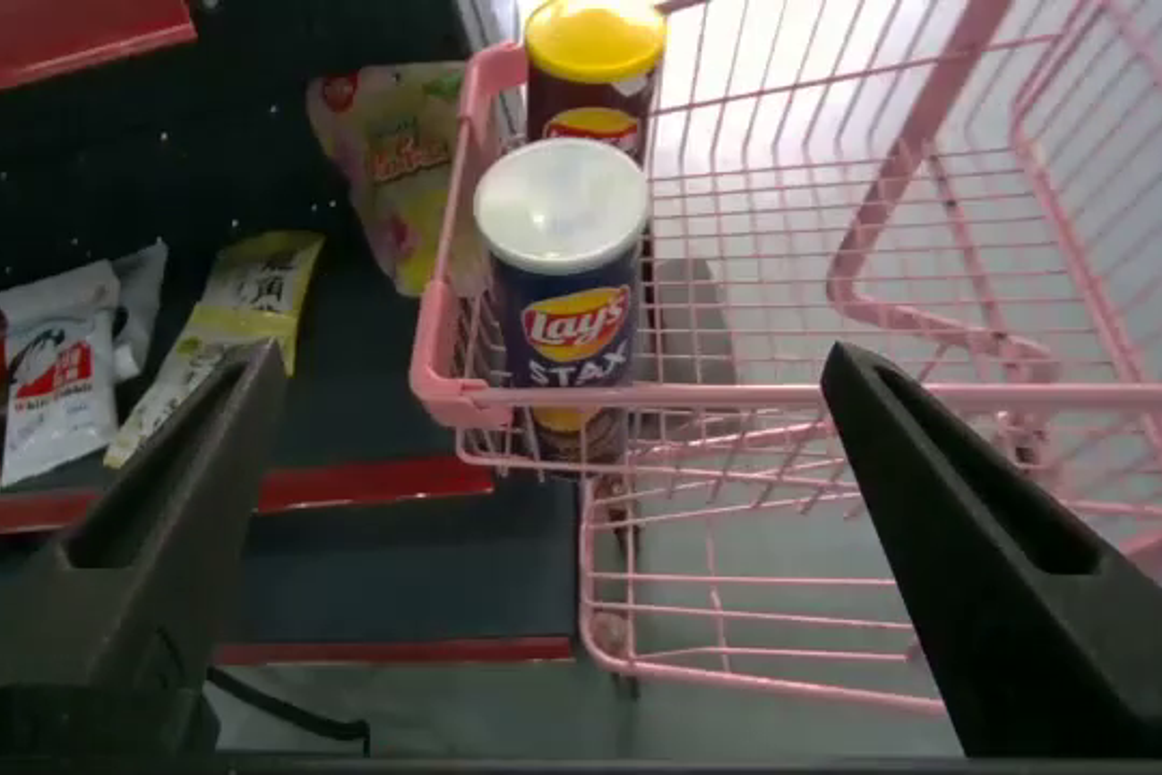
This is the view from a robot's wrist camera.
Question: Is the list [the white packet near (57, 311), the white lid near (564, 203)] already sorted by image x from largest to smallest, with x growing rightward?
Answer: no

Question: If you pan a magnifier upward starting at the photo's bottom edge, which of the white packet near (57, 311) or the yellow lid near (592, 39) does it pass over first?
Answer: the white packet

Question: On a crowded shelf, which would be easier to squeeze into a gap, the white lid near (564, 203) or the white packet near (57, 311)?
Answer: the white lid

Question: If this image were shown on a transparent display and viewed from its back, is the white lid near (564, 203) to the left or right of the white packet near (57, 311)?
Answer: left

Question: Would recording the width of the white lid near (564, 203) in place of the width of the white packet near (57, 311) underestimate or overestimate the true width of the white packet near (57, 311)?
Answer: underestimate

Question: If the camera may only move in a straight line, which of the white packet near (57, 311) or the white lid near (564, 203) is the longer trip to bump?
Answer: the white packet

